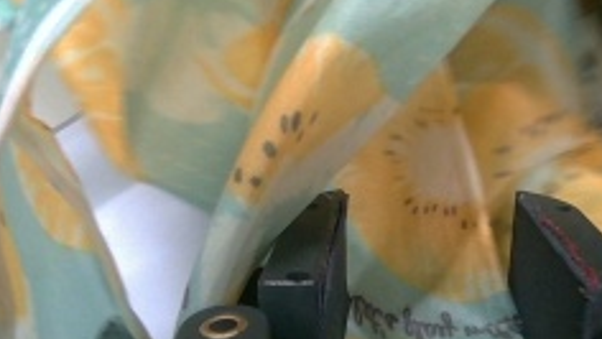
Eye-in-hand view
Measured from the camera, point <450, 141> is 10.8 centimeters away.
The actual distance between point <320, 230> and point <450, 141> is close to 3.9 centimeters.
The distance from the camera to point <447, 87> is 11.7 centimeters.
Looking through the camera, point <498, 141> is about 10.2 centimeters away.
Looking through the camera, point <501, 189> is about 10.1 centimeters away.
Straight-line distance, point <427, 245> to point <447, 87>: 3.8 centimeters.
